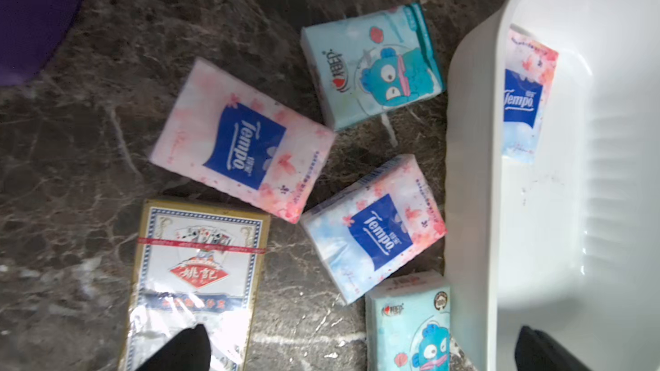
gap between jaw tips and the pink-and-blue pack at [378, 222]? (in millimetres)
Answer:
80 millimetres.
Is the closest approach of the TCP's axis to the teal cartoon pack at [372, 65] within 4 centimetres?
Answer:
No.
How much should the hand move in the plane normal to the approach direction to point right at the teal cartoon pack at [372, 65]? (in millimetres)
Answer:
Right by 2 millimetres, up by 63 millimetres.
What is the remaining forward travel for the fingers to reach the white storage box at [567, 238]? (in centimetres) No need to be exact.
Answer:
14 centimetres.
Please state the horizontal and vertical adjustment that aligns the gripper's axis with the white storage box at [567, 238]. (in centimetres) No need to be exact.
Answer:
Right by 17 centimetres, down by 7 centimetres.
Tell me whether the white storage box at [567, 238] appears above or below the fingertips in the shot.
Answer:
Above.
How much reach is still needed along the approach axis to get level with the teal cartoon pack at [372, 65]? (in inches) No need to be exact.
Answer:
4 inches.
